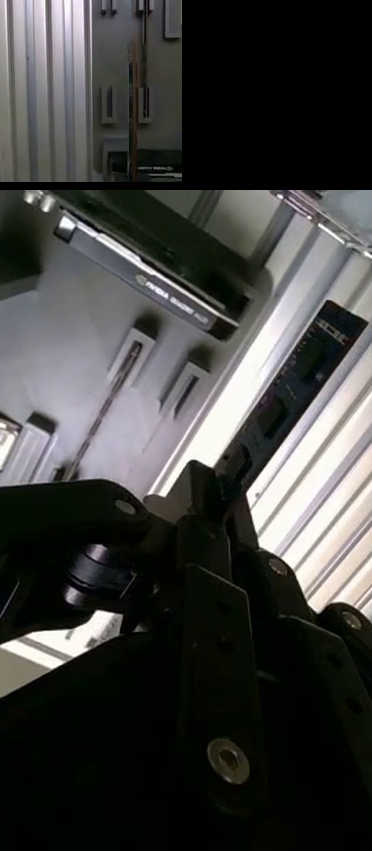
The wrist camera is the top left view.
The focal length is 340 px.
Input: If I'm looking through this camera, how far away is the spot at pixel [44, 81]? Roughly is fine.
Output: It's 35 cm away.
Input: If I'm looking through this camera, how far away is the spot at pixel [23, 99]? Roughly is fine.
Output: It's 35 cm away.
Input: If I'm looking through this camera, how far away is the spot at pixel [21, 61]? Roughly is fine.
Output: It's 35 cm away.
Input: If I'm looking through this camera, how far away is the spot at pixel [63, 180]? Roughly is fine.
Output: It's 36 cm away.
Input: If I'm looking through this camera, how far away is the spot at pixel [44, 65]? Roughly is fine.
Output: It's 35 cm away.
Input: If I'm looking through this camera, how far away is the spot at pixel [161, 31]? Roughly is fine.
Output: It's 34 cm away.
